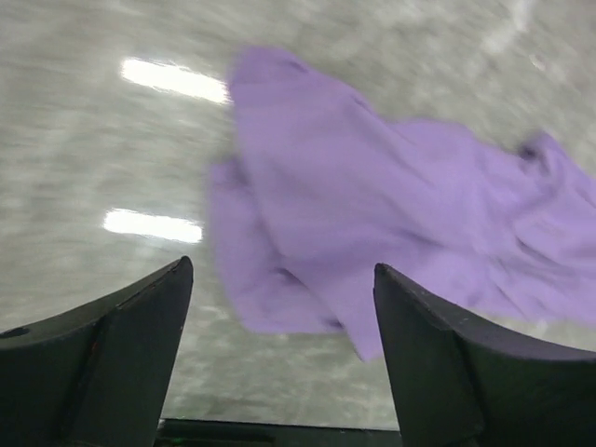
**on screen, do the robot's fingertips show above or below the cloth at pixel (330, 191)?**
Below

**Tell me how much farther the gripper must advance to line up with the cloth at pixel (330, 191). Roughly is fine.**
Around 6 inches

